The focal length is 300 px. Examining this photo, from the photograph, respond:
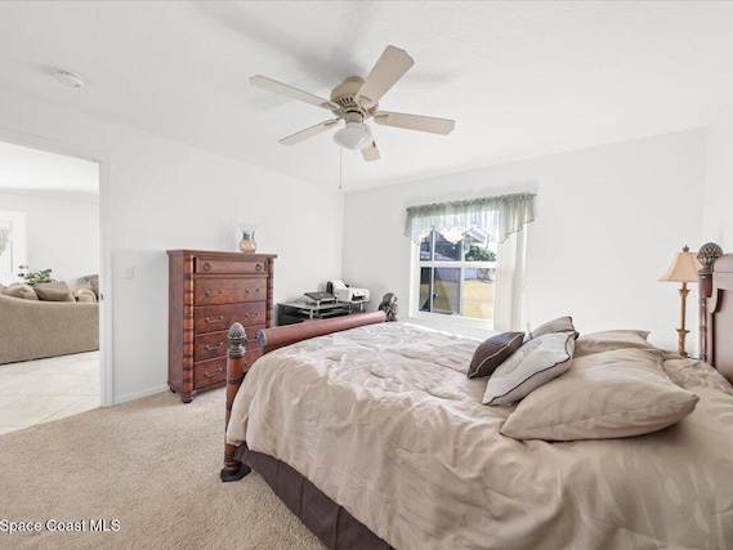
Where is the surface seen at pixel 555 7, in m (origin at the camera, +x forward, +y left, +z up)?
(1.29, -0.79, 1.12)

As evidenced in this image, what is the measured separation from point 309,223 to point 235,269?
59.1 inches

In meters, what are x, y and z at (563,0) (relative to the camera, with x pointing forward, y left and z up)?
(1.26, -0.80, 1.12)

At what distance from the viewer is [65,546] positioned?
124 cm

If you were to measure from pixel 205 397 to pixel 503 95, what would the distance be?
3288 mm

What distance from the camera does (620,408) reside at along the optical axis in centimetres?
78

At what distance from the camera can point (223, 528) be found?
1.35m

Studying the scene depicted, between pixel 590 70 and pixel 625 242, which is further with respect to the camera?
pixel 625 242

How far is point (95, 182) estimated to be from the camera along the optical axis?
4463mm

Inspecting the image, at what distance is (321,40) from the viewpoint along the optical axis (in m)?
1.47

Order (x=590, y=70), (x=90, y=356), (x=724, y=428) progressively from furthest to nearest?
1. (x=90, y=356)
2. (x=590, y=70)
3. (x=724, y=428)

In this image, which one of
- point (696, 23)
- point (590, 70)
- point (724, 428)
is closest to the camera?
point (724, 428)

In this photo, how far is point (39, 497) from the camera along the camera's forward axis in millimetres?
1469

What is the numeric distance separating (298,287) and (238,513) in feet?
9.11

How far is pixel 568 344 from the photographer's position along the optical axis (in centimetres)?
121

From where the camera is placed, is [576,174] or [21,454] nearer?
[21,454]

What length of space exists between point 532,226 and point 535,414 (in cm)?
261

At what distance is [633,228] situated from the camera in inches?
102

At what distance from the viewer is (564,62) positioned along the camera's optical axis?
1.63 metres

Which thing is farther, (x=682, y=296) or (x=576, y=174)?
(x=576, y=174)

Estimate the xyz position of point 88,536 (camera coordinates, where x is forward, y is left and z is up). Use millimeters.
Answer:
(1293, 1229, -1152)

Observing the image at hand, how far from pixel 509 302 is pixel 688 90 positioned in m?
1.95

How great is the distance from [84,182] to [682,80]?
657cm
